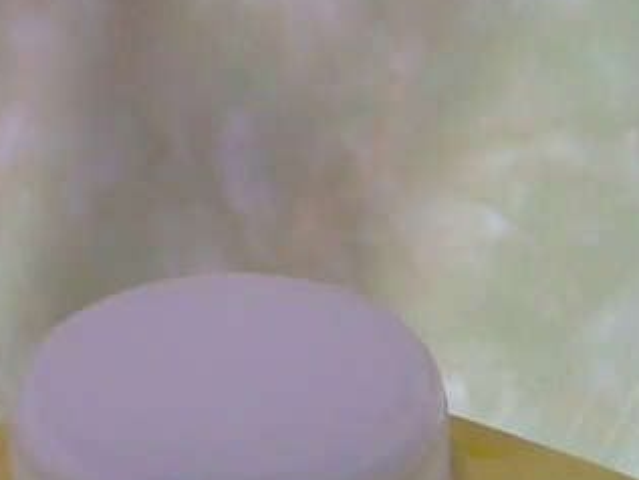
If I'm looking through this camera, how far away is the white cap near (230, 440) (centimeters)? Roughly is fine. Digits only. 6
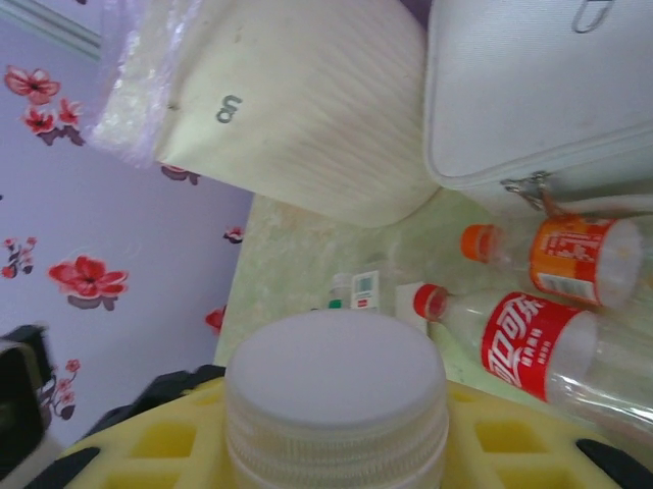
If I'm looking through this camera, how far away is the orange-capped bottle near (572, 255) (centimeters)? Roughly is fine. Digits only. 24
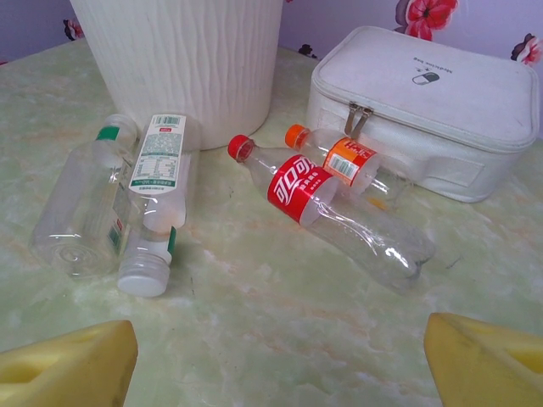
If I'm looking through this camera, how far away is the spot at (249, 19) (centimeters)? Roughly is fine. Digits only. 34
